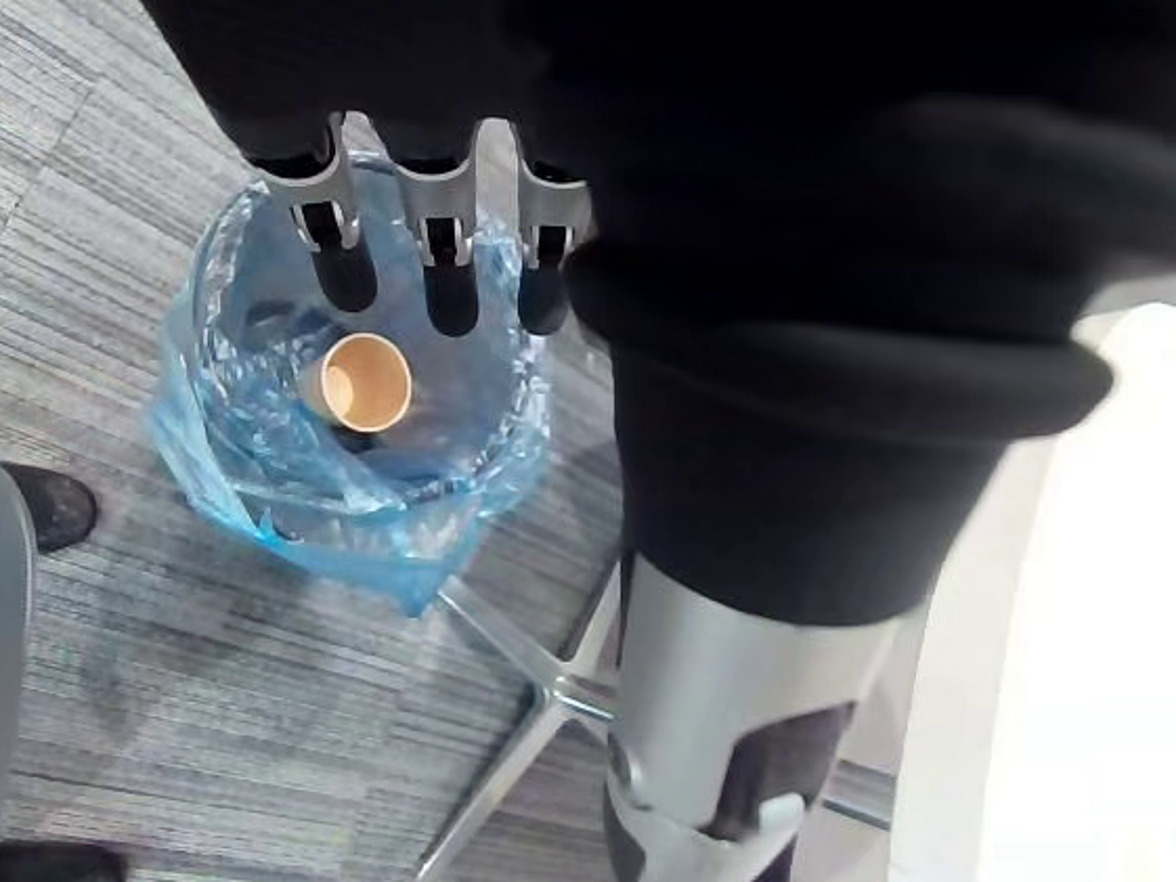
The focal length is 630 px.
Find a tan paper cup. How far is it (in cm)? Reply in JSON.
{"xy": [363, 382], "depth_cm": 55.0}
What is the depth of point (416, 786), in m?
0.653
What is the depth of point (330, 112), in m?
0.088
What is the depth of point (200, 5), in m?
0.068
